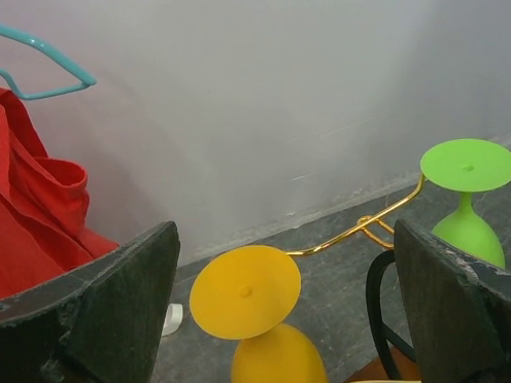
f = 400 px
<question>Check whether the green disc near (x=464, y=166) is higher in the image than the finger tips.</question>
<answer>Yes</answer>
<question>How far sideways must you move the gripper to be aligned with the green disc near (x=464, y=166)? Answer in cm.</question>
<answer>Right 15.0cm</answer>
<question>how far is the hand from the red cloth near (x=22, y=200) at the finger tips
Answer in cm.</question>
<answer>~29.3cm</answer>
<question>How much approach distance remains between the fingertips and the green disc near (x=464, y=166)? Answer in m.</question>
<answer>~0.141m</answer>
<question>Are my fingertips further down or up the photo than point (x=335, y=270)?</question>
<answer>Up</answer>
